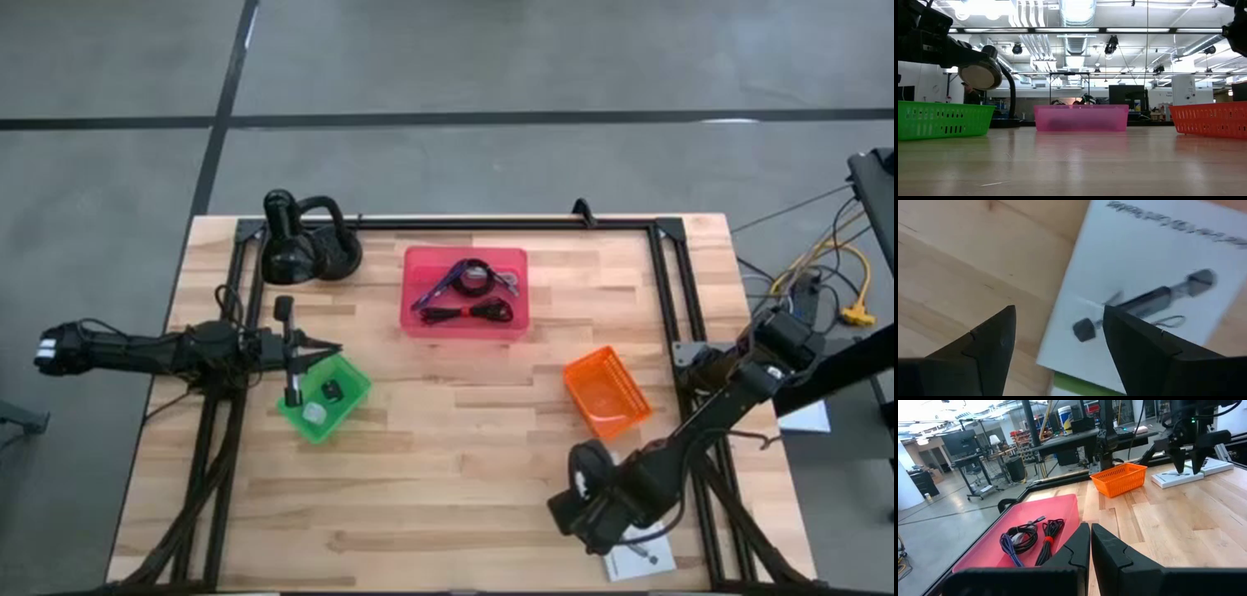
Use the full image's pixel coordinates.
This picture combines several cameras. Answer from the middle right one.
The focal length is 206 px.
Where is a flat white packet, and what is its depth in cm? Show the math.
Location: (1152, 251)
Opposite edges: (1069, 263), (1220, 316)
Size in the image = √((1220 - 1069)² + (316 - 263)²) = 160 px
Real size ≈ 9.6 cm
Distance from the camera = focal length · real size / size in the image = 206 · 9.6 / 160 = 12.4 cm
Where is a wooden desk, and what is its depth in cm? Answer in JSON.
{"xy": [925, 238], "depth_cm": 13.8}
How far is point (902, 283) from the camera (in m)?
0.15
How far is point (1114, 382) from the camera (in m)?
0.14
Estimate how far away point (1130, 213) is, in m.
0.11
